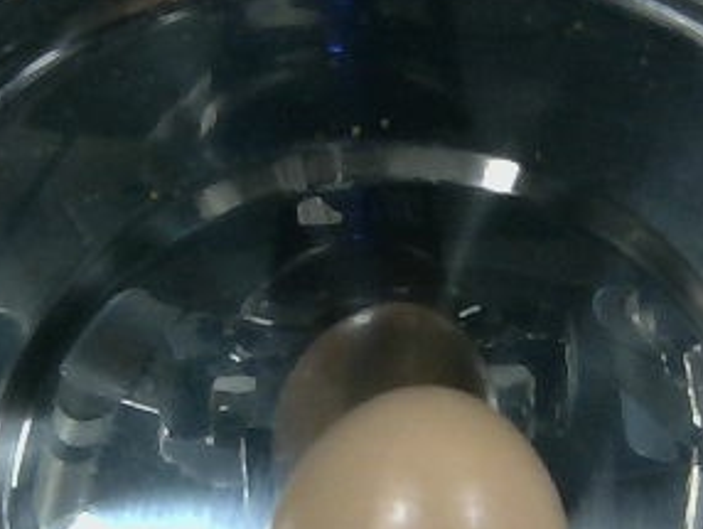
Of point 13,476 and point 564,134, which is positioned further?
point 564,134

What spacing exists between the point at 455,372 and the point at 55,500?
7.3cm

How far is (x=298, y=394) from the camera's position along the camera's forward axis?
0.206 m

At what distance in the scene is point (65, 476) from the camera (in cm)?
16.8

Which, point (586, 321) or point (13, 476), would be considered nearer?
point (13, 476)

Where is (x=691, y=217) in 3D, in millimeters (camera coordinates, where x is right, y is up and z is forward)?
(60, 8, 204)

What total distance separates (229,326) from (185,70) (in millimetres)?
51

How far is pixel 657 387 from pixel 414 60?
0.080m

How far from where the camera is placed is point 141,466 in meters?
0.177

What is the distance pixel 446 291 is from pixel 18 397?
0.081 m

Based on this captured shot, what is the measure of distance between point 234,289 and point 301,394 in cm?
2.3

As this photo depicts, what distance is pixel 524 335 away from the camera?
0.212 m

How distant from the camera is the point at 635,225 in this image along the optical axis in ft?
0.683

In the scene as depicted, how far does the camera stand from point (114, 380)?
0.582 feet

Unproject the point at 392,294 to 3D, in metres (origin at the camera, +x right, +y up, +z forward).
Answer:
(0.007, -0.005, 0.209)

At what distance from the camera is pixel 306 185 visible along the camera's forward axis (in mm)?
199

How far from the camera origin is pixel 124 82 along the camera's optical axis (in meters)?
0.178

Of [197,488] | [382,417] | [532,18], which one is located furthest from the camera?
[197,488]

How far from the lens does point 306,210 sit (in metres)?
0.201

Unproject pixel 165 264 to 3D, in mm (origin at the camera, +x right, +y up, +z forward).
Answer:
(-33, 0, 203)

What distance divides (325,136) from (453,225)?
30mm

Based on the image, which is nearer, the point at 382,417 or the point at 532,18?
the point at 382,417

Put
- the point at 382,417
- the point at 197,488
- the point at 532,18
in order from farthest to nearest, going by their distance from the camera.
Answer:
1. the point at 197,488
2. the point at 532,18
3. the point at 382,417
